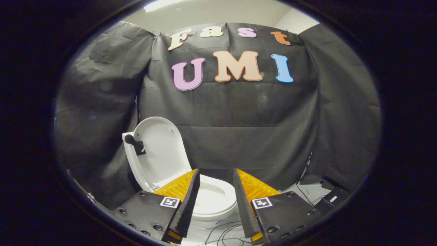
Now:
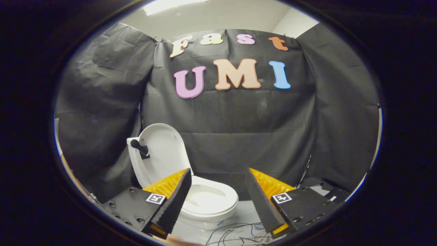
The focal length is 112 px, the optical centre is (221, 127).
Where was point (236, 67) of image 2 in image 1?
[237, 59]
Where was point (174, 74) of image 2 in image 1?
[173, 66]
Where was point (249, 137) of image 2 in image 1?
[249, 132]
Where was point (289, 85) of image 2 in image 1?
[291, 79]
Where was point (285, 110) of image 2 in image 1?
[288, 105]
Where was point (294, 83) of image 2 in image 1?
[297, 78]
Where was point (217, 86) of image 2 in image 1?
[217, 78]
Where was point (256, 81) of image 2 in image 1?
[257, 74]
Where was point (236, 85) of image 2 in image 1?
[237, 77]
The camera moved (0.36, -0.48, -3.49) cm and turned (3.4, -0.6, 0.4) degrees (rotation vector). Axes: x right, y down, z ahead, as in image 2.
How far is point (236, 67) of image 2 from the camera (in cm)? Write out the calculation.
Same point in image 1: (237, 59)
Lens distortion: too large to triangulate
Depth: about 73.3 cm
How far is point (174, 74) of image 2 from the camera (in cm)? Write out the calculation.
Same point in image 1: (173, 66)
Lens distortion: too large to triangulate
Depth: about 84.9 cm
